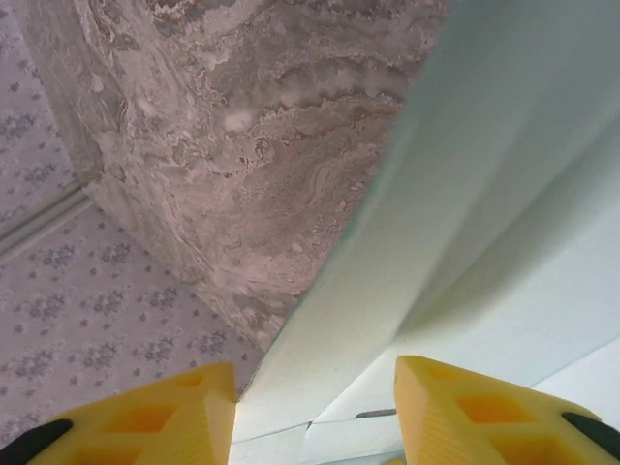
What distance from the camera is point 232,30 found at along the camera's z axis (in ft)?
0.665

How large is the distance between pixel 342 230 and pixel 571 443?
20.9cm

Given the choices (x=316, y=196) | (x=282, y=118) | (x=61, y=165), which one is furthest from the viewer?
(x=61, y=165)

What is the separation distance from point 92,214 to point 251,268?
426mm

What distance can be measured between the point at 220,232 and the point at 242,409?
0.971 ft

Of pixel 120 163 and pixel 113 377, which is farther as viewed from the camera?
pixel 113 377

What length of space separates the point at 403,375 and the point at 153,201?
0.431 metres

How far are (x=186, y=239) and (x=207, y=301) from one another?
0.548 ft

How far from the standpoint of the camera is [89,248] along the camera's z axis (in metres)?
0.648

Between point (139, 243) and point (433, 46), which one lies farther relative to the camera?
point (139, 243)

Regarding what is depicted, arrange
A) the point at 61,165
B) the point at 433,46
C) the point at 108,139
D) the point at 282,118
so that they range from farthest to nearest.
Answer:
1. the point at 61,165
2. the point at 108,139
3. the point at 282,118
4. the point at 433,46

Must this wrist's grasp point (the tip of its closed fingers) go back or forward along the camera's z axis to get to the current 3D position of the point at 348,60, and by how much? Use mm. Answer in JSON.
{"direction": "forward", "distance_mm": 80}

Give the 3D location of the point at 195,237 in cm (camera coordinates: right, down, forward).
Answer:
(-13.8, 0.6, 44.9)

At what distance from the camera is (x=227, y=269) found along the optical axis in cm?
45.2

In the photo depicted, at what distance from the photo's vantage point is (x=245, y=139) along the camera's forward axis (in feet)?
0.854

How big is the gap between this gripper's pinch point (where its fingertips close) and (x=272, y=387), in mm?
20

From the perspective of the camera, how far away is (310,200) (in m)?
0.261

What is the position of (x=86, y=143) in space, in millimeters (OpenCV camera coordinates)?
(-275, -109, 460)

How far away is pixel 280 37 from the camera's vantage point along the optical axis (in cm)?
18.7

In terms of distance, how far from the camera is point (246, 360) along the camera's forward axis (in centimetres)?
65.3

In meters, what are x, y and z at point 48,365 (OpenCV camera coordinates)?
(-0.395, 0.200, 0.564)

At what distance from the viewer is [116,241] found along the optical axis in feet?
2.186

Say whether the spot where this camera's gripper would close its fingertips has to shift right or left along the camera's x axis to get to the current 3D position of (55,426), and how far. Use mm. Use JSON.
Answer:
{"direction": "left", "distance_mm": 44}

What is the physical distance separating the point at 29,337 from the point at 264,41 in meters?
0.610

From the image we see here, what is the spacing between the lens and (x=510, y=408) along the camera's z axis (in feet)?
0.228

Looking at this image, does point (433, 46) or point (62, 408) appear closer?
point (433, 46)

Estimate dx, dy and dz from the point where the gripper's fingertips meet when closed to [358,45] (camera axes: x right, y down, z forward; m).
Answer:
(0.020, -0.118, 0.072)
